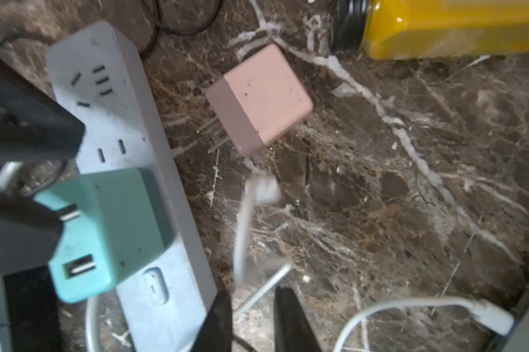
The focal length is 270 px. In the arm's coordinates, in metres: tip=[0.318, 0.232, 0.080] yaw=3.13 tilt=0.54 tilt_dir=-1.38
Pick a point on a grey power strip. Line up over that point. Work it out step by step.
Grey power strip: at (99, 83)
Where the gripper would land: (269, 247)
Offset right in the picture ≈ -0.090 m
Offset up in the picture ≈ 0.087 m
Picture right, in the arm's axes = (cos(yaw), sin(yaw)) = (cos(3.13), sin(3.13)) = (-1.000, 0.012)
Picture up, in the arm's axes = (-sin(yaw), cos(yaw)) = (-0.012, -1.000)
Move = offset right × picture right + offset up × picture up = -0.090 × (-1.000, 0.012) + 0.087 × (-0.012, -1.000) = (0.089, -0.088) m
Goal = tip + move = (0.318, 0.232) + (0.089, -0.088) = (0.407, 0.144) m
Distance to move = √(0.089² + (-0.088)²) = 0.125 m
Lined up already (within 0.02 m)? 0.125 ≥ 0.02, so no
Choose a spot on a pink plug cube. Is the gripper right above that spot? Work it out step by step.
Pink plug cube: at (260, 101)
Where the gripper would land: (269, 247)
Offset right in the picture ≈ -0.003 m
Offset up in the picture ≈ 0.077 m
Picture right, in the arm's axes = (cos(yaw), sin(yaw)) = (cos(3.13), sin(3.13)) = (-1.000, 0.012)
Picture up, in the arm's axes = (-sin(yaw), cos(yaw)) = (-0.012, -1.000)
Move = offset right × picture right + offset up × picture up = -0.003 × (-1.000, 0.012) + 0.077 × (-0.012, -1.000) = (0.002, -0.077) m
Goal = tip + move = (0.318, 0.232) + (0.002, -0.077) = (0.320, 0.155) m
Distance to move = √(0.002² + (-0.077)²) = 0.077 m
Lined up (within 0.02 m)? 0.077 ≥ 0.02, so no
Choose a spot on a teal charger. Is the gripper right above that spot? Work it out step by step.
Teal charger: at (115, 236)
Where the gripper would land: (269, 247)
Offset right in the picture ≈ -0.051 m
Offset up in the picture ≈ 0.021 m
Picture right, in the arm's axes = (cos(yaw), sin(yaw)) = (cos(3.13), sin(3.13)) = (-1.000, 0.012)
Picture up, in the arm's axes = (-sin(yaw), cos(yaw)) = (-0.012, -1.000)
Move = offset right × picture right + offset up × picture up = -0.051 × (-1.000, 0.012) + 0.021 × (-0.012, -1.000) = (0.051, -0.022) m
Goal = tip + move = (0.318, 0.232) + (0.051, -0.022) = (0.369, 0.210) m
Distance to move = √(0.051² + (-0.022)²) = 0.056 m
Lined up (within 0.02 m)? 0.056 ≥ 0.02, so no
